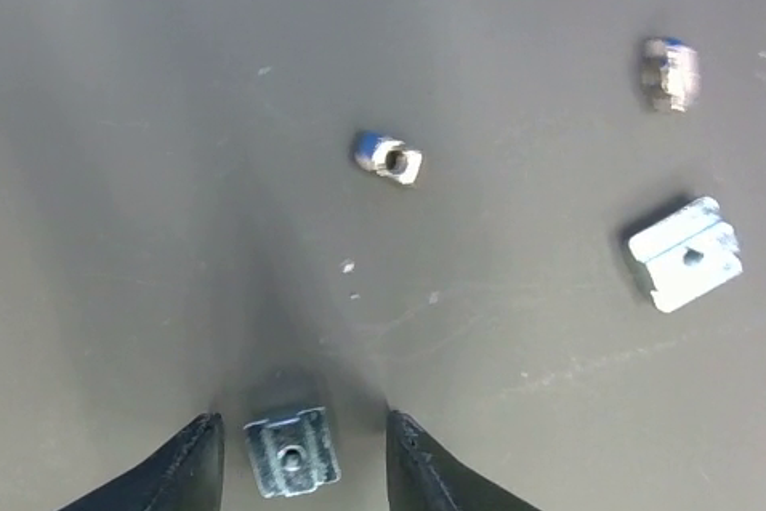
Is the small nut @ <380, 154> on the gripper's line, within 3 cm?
no
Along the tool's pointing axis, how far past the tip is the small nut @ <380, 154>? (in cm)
Approx. 3.4 cm.
